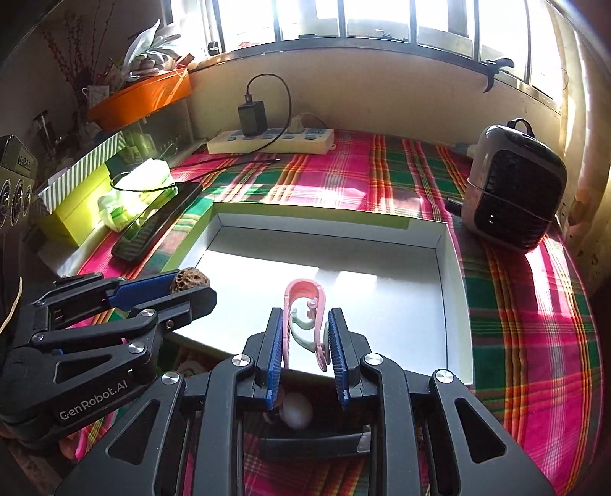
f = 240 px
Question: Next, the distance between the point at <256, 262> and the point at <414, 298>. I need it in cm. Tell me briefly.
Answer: Best guess: 14.6 cm.

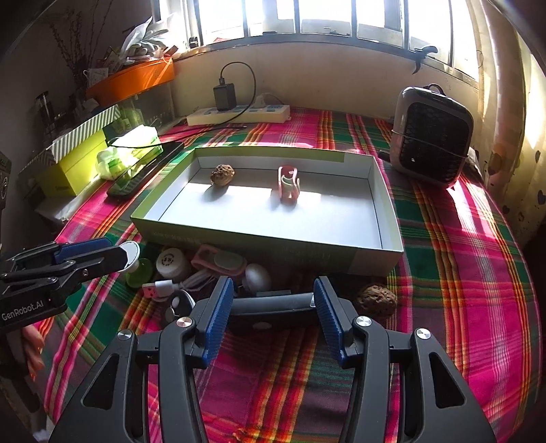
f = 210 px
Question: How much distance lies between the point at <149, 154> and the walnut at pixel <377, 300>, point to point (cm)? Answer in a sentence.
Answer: It's about 43.2 cm.

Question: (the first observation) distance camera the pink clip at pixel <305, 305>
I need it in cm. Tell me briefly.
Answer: Close to 12.1 cm.

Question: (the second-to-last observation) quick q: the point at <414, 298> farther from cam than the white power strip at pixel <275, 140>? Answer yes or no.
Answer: No

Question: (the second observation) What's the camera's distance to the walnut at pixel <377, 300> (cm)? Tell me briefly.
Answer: Roughly 11.7 cm from the viewpoint.

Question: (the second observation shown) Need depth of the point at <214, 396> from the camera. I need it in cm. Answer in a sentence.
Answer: The depth is 10.2 cm.

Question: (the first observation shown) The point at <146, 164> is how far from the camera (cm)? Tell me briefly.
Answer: 30.8 cm.

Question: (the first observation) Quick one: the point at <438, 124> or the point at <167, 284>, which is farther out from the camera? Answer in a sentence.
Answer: It would be the point at <438, 124>.

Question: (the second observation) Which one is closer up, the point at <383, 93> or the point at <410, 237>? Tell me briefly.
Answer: The point at <410, 237>, it seems.

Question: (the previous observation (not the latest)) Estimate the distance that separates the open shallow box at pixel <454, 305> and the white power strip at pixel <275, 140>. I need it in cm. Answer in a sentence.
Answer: My estimate is 37.3 cm.

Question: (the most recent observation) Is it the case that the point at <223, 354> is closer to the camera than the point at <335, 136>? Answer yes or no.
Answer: Yes

